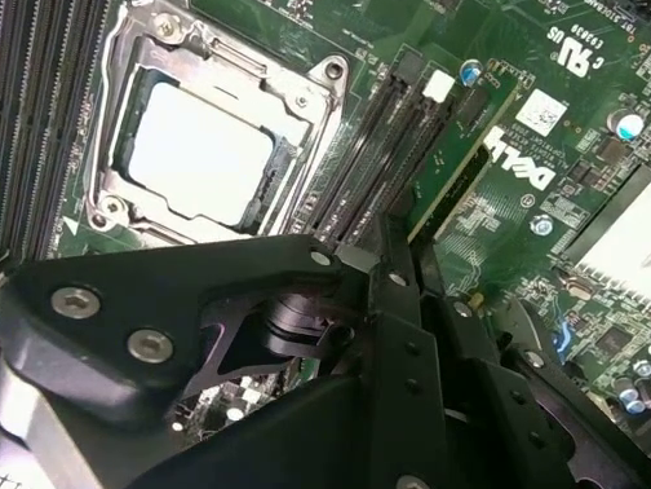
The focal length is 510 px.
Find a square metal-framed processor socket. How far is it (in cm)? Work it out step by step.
Location: (212, 136)
Edges: (102, 81), (310, 181)
Size in the image = √((310 - 102)² + (181 - 81)²) = 231 px
True size ≈ 7.6 cm
Depth = focal length · true size / size in the image = 510 · 7.6 / 231 = 16.8 cm
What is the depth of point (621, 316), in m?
0.210
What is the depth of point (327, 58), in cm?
16.2
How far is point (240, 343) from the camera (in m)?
0.107
